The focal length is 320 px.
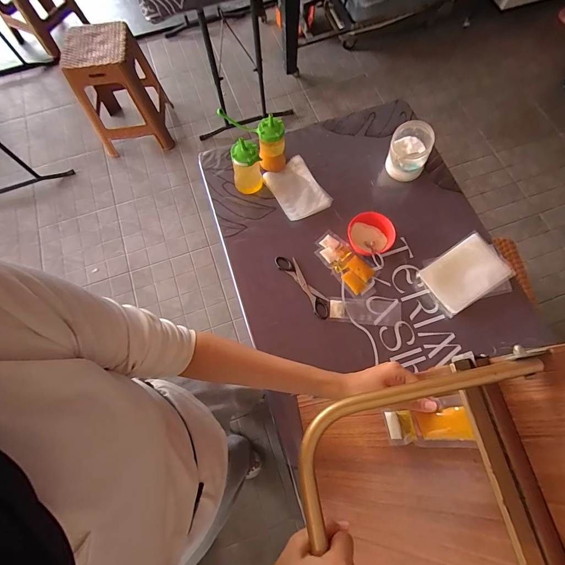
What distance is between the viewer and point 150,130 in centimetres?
163.2

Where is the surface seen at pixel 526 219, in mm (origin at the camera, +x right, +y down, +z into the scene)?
(1197, -306, 1549)

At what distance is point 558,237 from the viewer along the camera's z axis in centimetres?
151.4

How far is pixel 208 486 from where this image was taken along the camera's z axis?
406 mm

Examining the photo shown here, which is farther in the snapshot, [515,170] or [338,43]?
[338,43]

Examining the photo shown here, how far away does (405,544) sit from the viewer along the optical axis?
0.423 m

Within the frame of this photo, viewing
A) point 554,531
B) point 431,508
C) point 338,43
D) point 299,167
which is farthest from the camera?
point 338,43

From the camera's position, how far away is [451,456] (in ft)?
1.260

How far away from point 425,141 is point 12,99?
2.270 meters

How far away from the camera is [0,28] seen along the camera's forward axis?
5.575ft

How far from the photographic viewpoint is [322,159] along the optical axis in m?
0.836

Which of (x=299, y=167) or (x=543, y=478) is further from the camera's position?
(x=299, y=167)

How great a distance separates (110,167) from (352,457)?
183.0 centimetres

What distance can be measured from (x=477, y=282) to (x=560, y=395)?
0.398m

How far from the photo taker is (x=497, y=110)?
1722mm

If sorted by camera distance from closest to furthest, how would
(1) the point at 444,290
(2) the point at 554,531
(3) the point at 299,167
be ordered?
1. (2) the point at 554,531
2. (1) the point at 444,290
3. (3) the point at 299,167

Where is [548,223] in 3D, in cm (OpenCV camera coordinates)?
(129.4, -28.8, 153.7)

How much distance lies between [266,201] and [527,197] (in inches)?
59.54

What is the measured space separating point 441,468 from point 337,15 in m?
2.111

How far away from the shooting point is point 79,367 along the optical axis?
0.729 feet

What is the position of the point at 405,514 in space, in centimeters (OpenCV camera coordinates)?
(16.5, 31.1, 42.3)

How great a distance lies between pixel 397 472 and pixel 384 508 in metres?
0.061

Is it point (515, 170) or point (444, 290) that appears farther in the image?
point (515, 170)
